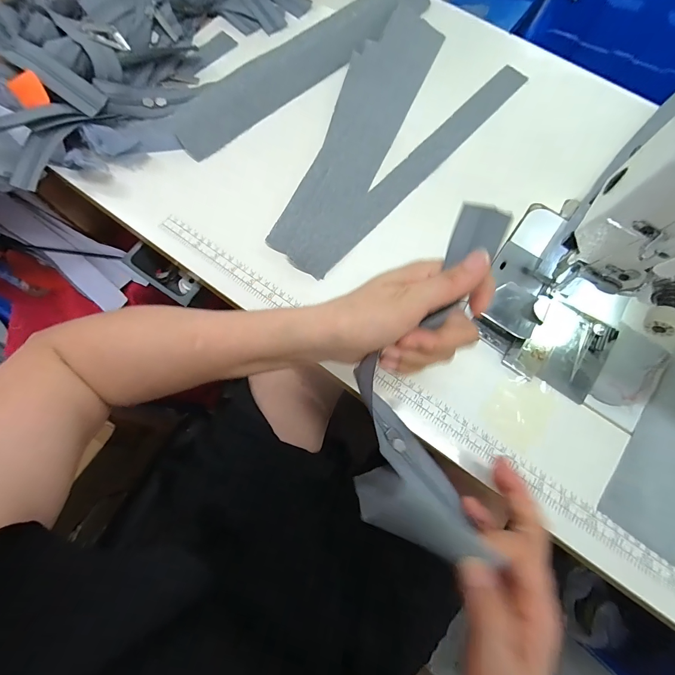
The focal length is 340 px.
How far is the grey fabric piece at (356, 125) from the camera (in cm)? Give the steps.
Edges: (419, 15), (298, 269)
True size ≈ 34.1 cm
Size in pixels = √((419 - 298)² + (269 - 15)²) = 281 px
Distance = focal length · true size / size in pixels = 340 · 34.1 / 281 = 41.3 cm
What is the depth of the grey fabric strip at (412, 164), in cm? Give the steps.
Edges: (304, 271), (521, 74)
True size ≈ 34.7 cm
Size in pixels = √((521 - 304)² + (271 - 74)²) = 293 px
Distance = focal length · true size / size in pixels = 340 · 34.7 / 293 = 40.3 cm
